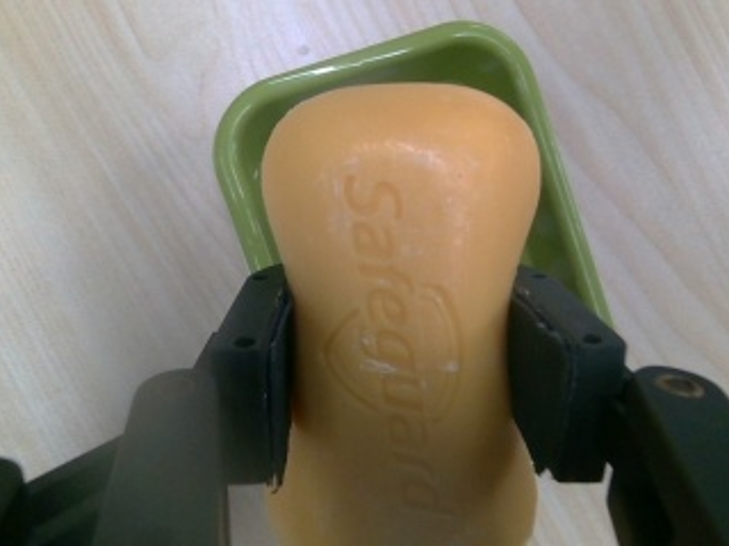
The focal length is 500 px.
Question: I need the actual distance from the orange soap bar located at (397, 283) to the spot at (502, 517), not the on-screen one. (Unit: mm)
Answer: distance from the orange soap bar located at (397, 283) to the spot at (502, 517) is roughly 46mm

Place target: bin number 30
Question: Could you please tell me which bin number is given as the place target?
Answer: Bin number 30

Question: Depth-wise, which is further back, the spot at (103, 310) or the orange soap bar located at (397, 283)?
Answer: In this photo, of the spot at (103, 310) and the orange soap bar located at (397, 283), the more distant one is the spot at (103, 310).

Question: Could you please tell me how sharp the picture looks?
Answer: Slightly soft and grainy

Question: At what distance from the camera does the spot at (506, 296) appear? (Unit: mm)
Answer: The spot at (506, 296) has a depth from the camera of 84mm.

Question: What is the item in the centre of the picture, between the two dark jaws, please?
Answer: A bar of soap

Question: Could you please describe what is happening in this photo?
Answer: A dark gripper is holding an orange bar of Safeguard soap between its two jaws. Behind the soap is a green dish with rounded corners, resting on a pale wood-grain surface.

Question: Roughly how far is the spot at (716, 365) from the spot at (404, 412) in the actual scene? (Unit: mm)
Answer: The distance separating the spot at (716, 365) and the spot at (404, 412) is roughly 161mm.

